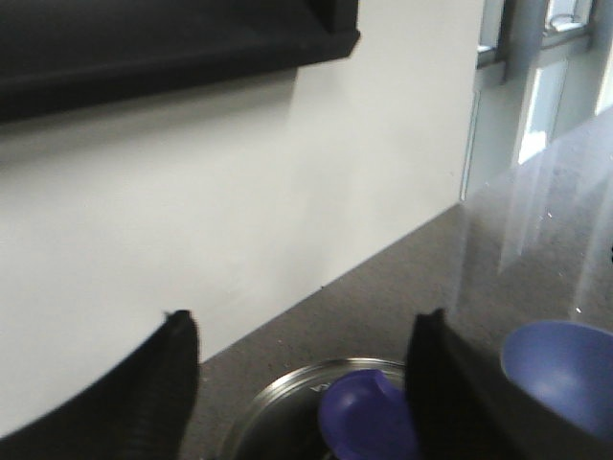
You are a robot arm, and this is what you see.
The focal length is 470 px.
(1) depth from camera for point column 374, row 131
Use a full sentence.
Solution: Seen from the camera, point column 374, row 131 lies at a depth of 58.6 cm.
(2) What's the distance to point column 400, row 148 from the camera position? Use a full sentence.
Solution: Point column 400, row 148 is at a depth of 64.2 cm.
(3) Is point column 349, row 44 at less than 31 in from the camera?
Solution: Yep.
